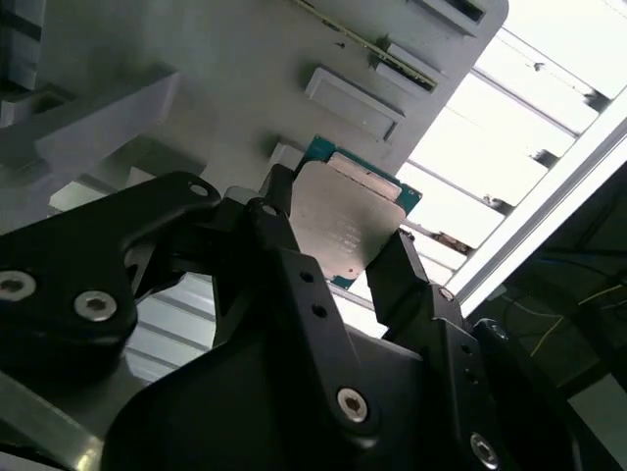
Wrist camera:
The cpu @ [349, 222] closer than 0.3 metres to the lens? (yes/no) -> yes
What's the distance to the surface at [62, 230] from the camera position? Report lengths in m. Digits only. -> 0.074
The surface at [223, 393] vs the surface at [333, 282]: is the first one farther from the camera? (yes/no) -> no
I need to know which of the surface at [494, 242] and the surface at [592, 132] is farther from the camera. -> surface at [494, 242]
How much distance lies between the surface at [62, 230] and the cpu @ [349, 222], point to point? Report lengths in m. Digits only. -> 0.096
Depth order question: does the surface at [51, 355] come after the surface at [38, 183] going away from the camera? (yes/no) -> no
